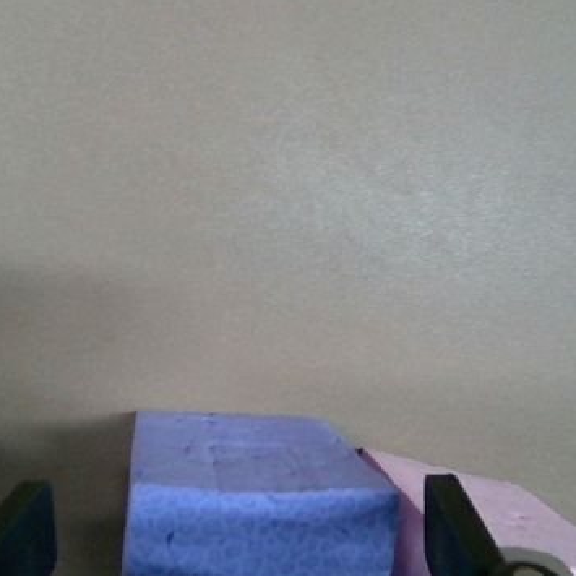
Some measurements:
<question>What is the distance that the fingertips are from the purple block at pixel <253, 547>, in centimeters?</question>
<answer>3.2 cm</answer>
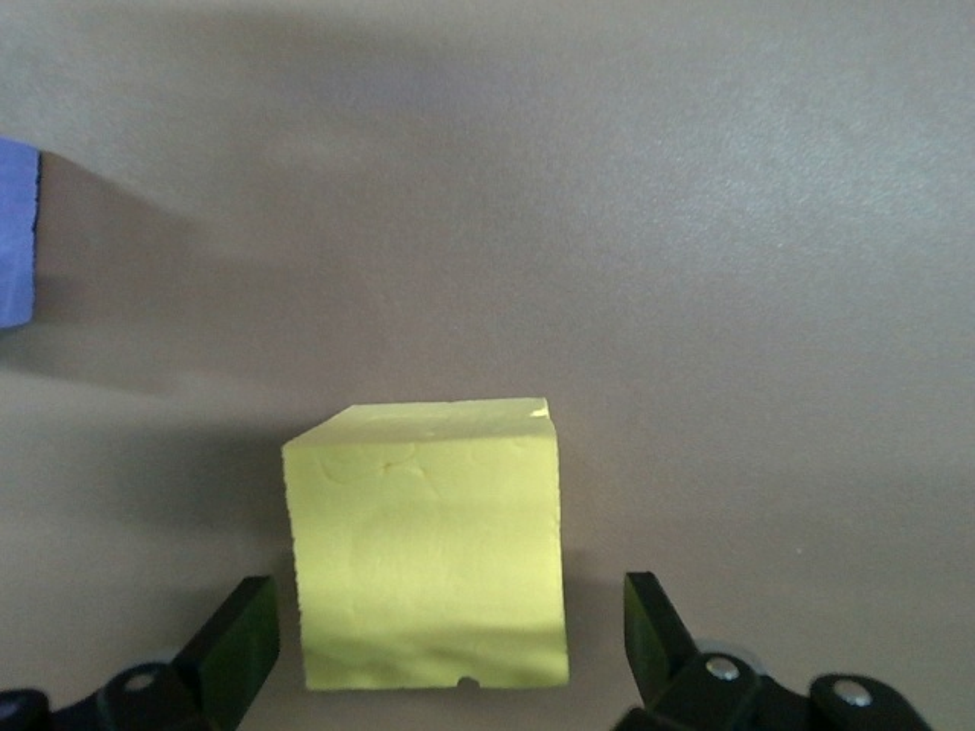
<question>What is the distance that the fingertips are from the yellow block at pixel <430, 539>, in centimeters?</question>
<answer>4.5 cm</answer>
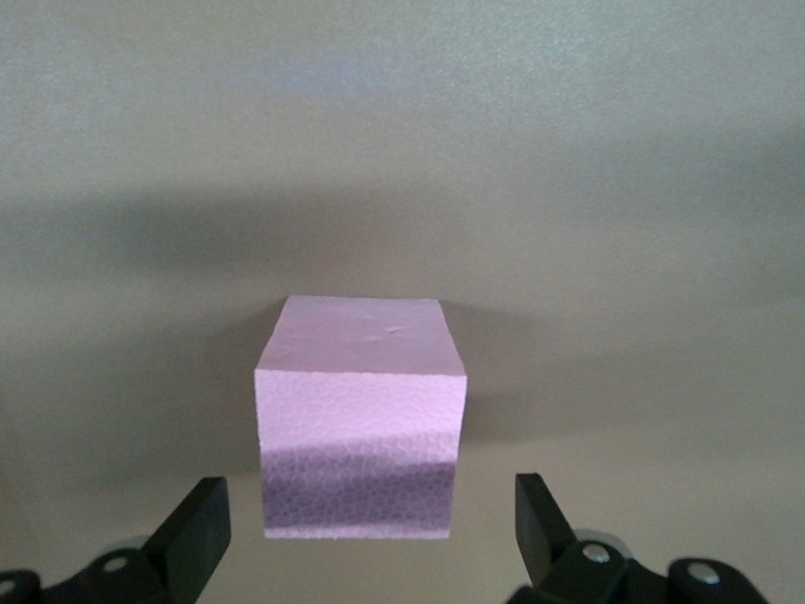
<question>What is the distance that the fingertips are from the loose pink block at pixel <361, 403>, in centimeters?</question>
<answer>4.4 cm</answer>
